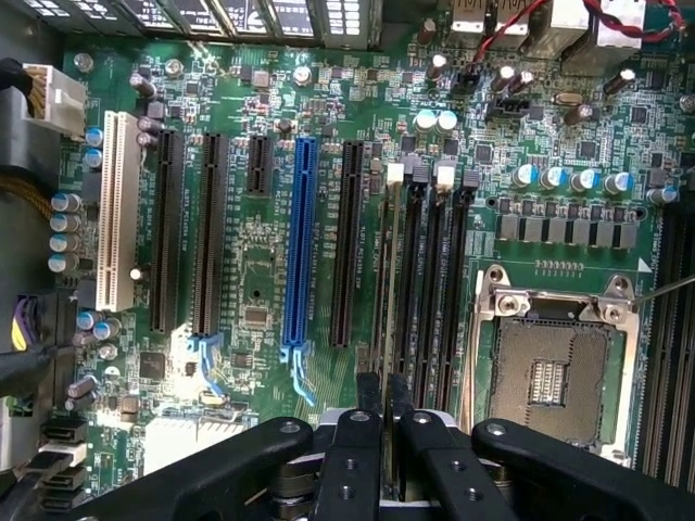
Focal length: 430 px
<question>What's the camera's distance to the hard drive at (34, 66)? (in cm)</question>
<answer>The camera can't see the hard drive from here.</answer>
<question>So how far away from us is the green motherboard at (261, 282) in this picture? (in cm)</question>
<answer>The distance from the camera to the green motherboard at (261, 282) is 19.4cm.</answer>
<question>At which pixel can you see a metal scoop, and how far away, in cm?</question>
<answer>This photo doesn't show any metal scoop.</answer>
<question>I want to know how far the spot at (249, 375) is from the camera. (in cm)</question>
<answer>By my estimate, the spot at (249, 375) is 19.6cm from the camera.</answer>
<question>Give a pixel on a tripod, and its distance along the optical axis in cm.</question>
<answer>I don't see any tripod in this image.</answer>
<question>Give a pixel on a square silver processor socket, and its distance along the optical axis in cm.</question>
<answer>(554, 368), 19.1cm</answer>
